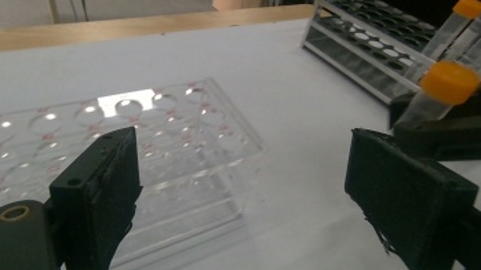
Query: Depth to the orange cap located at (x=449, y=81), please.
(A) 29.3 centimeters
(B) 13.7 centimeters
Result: B
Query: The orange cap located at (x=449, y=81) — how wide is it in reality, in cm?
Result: 2.2 centimeters.
